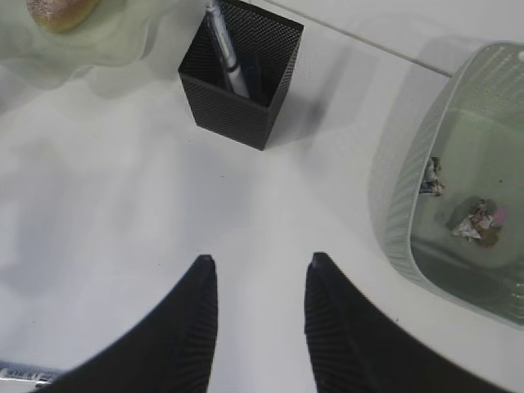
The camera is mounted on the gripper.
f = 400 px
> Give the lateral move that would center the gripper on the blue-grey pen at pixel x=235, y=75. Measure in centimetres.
That's 1.5 centimetres left.
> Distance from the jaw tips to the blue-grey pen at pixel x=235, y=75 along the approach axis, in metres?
Still 0.232 metres.
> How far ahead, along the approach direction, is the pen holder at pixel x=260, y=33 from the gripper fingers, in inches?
That'd be 9.7 inches.
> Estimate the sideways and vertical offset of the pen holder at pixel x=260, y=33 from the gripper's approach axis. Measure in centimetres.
It's 0.5 centimetres right and 4.7 centimetres up in the gripper's frame.
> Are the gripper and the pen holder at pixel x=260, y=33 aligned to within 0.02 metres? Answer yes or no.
no
